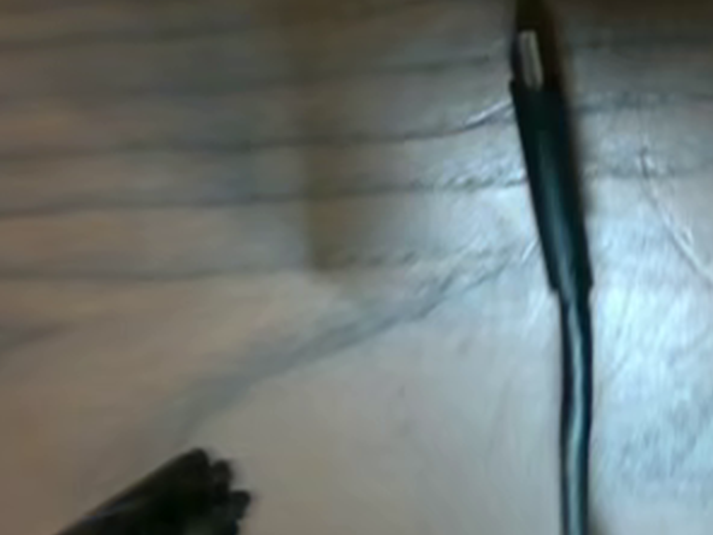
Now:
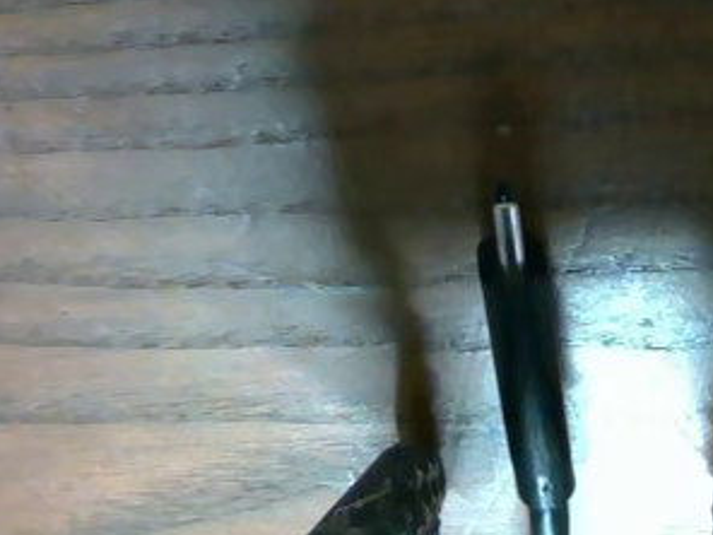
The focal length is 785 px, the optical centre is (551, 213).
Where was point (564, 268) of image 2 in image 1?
[581, 103]
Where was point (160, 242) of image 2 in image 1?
[264, 106]
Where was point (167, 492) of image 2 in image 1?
[262, 342]
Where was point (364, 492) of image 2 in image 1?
on the gripper
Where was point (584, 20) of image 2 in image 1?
out of view
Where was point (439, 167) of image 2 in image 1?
[478, 28]
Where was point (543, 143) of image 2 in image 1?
[556, 2]
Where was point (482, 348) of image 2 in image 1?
[517, 186]
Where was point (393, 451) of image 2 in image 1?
on the gripper
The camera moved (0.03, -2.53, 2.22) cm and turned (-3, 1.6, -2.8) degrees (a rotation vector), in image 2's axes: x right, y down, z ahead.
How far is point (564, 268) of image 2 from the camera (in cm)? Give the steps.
Match in image 1: (581, 103)
Lens distortion: small
Corrected for the turn = (581, 103) rotated by (3, -1.6, 2.8) degrees = (566, 62)
Disparity in y = 62 − 268 = -206 px
Pixels from centre = 62 − 213 = -151 px
Depth = (focal length × move down − pixels from centre × move ahead) / disparity = (785 × (-2.53) − (-151) × 2.22) / (-206) = (-1986.05 − (-335.22)) / (-206) = -1650.83 / (-206) = 8.0 cm
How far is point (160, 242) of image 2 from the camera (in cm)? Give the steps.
Match in image 1: (264, 106)
Lens distortion: small
Corrected for the turn = (264, 106) rotated by (3, -1.6, 2.8) degrees = (243, 48)
Disparity in y = 48 − 242 = -194 px
Pixels from centre = 48 − 213 = -165 px
Depth = (focal length × move down − pixels from centre × move ahead) / disparity = (785 × (-2.53) − (-165) × 2.22) / (-194) = (-1986.05 − (-366.3)) / (-194) = -1619.75 / (-194) = 8.3 cm
